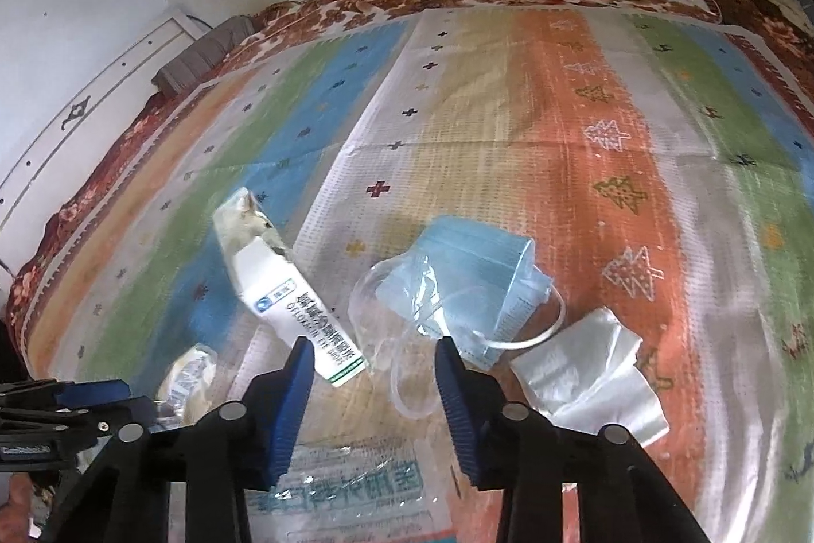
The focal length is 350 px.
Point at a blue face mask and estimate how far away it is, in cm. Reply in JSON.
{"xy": [467, 282], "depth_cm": 18.9}
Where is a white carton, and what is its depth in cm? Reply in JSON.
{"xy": [269, 284], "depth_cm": 13.1}
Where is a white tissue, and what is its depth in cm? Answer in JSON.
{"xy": [582, 377], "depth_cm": 14.5}
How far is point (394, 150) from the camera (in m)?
0.318
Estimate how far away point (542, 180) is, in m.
0.239
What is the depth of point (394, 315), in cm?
21.6
